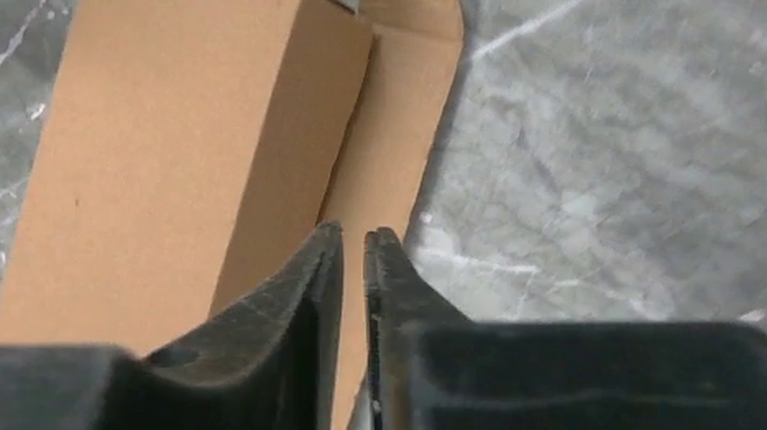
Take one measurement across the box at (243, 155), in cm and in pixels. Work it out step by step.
True span ≈ 14.3 cm
Edge pixels: (53, 98), (413, 207)
Span in pixels = sqrt((413 - 53)^2 + (207 - 98)^2) = 376 px
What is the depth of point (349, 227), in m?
0.255
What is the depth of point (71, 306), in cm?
23.8
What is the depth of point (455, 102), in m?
0.251
